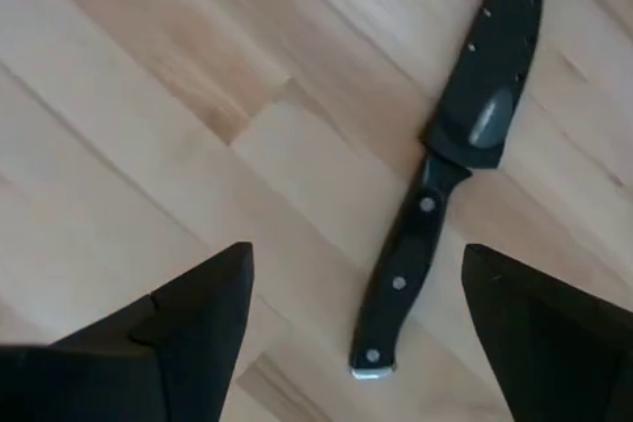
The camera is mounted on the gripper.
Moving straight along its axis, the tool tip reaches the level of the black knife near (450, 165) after 8.6 centimetres.
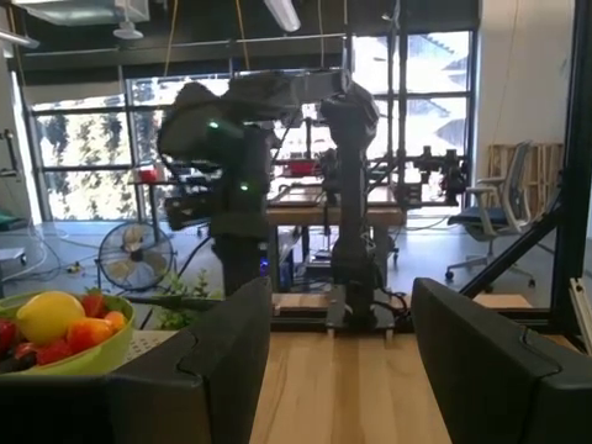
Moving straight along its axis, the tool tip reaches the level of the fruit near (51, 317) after 16.8 centimetres.
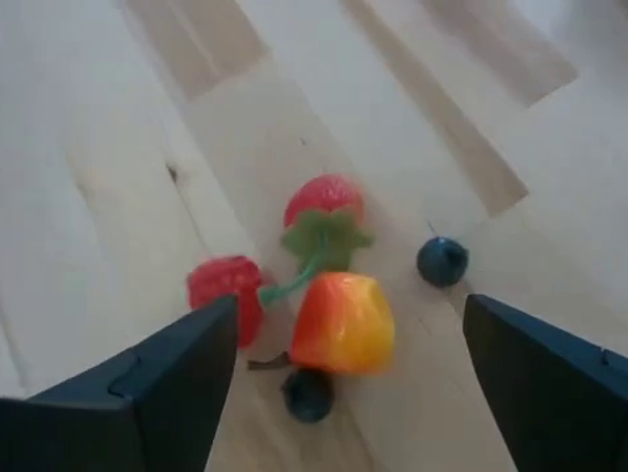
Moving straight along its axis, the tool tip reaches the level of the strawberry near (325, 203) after 2.5 centimetres.
